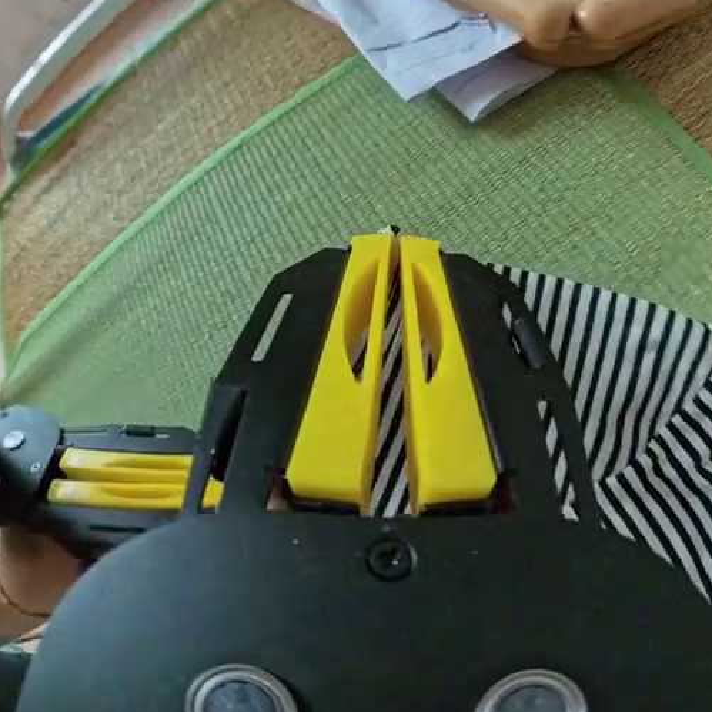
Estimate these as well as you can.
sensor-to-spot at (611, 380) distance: 26 cm
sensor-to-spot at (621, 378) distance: 26 cm
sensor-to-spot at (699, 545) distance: 23 cm
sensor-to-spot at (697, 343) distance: 23 cm
